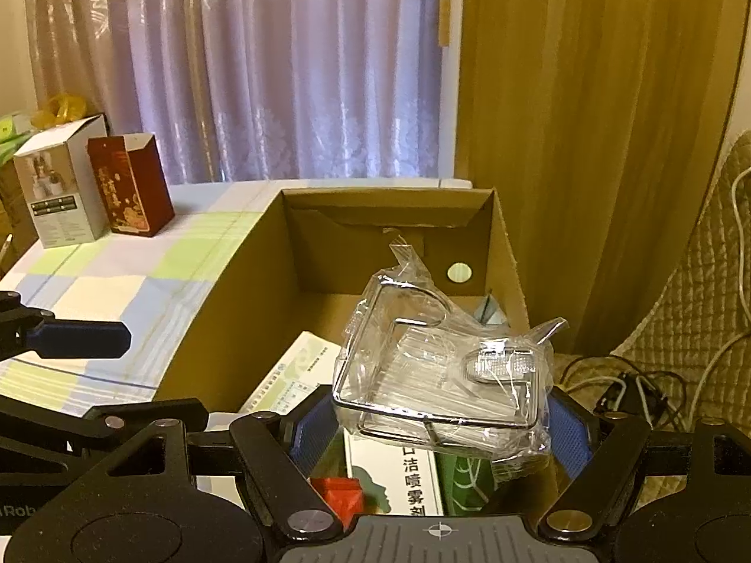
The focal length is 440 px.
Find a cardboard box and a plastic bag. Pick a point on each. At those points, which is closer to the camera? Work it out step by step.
Cardboard box: at (126, 162), depth ≈ 48.6 cm
Plastic bag: at (422, 376), depth ≈ 13.6 cm
Compare the depths: 13.6 < 48.6
Answer: plastic bag
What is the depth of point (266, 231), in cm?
37.1
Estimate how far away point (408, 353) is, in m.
0.141
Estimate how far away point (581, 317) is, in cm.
91.0
